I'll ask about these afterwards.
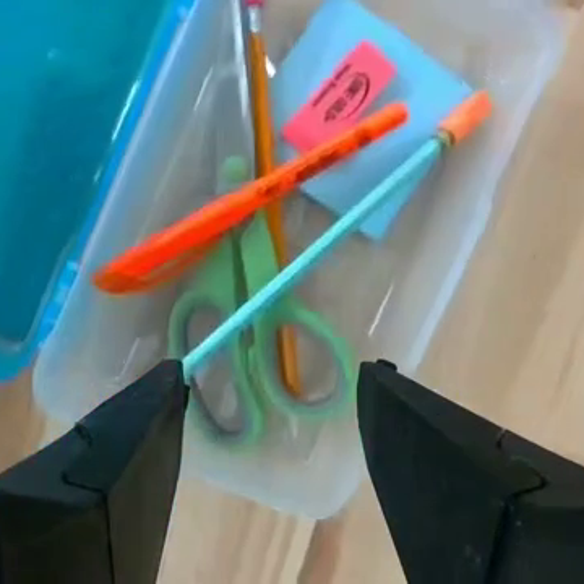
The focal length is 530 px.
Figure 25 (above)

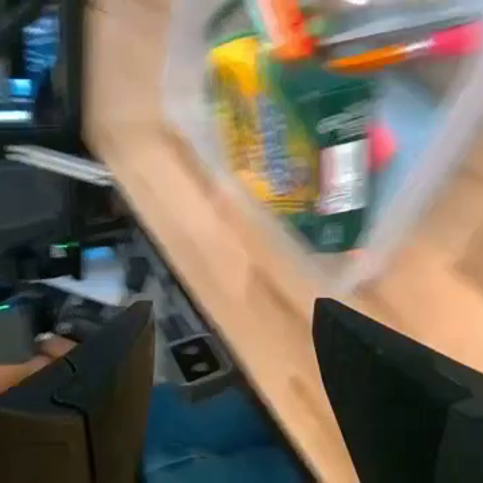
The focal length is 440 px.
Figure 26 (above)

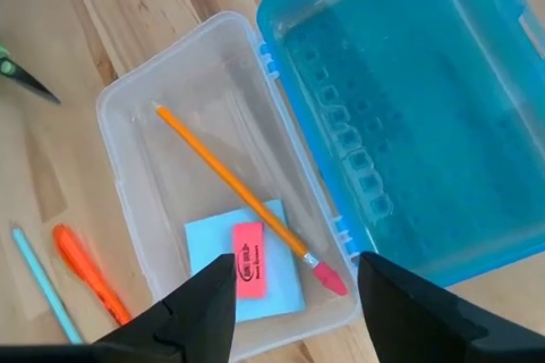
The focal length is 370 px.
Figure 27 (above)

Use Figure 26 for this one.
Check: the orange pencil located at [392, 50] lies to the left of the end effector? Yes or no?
No
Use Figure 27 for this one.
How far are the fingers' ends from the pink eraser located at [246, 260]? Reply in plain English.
The gap between the jaw tips and the pink eraser located at [246, 260] is about 0.149 m.
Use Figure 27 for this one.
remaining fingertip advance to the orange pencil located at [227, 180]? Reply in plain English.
Measured along the approach axis, the fingertips are short of the orange pencil located at [227, 180] by 0.165 m.
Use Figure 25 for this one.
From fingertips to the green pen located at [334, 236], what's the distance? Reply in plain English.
Measured from the fingertips, the green pen located at [334, 236] is 0.112 m away.
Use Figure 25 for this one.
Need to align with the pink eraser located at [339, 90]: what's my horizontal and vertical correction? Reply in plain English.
Pointing the fingers straight at the pink eraser located at [339, 90] calls for a shift of 0.032 m right and 0.062 m up.
